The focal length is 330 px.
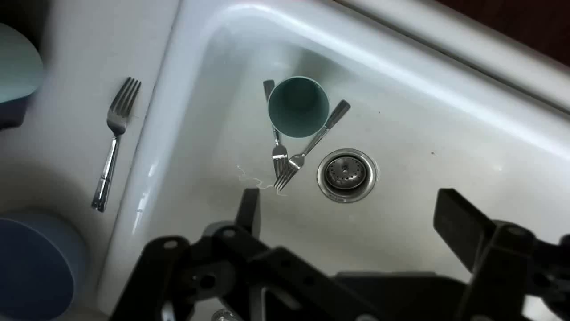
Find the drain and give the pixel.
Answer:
(345, 173)

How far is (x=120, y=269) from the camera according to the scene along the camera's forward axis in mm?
512

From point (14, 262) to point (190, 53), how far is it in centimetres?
42.1

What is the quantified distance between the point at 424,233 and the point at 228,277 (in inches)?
24.57

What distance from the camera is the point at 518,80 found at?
1.220 feet

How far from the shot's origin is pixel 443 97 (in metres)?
0.378

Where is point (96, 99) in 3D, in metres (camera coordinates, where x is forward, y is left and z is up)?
(0.424, 0.247, 0.083)

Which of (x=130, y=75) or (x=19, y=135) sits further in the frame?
(x=19, y=135)

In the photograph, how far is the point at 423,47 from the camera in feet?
1.201

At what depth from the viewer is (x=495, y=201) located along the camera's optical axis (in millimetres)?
586

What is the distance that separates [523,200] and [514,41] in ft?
1.013

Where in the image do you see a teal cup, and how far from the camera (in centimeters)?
(298, 106), 56.1 centimeters

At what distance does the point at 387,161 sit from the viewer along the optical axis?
24.80 inches

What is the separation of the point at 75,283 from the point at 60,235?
2.72 inches

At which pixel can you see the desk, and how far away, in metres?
(71, 133), 0.444 metres

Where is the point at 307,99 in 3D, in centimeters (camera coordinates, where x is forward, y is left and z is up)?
(55.9, -3.4, 10.9)

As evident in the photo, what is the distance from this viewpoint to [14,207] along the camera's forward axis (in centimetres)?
49.3

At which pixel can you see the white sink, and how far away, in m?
(414,129), 0.595 m

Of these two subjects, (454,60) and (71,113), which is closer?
(454,60)

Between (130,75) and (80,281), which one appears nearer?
(130,75)

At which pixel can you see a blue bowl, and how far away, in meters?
(35, 267), 0.505 meters

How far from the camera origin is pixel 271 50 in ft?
1.768
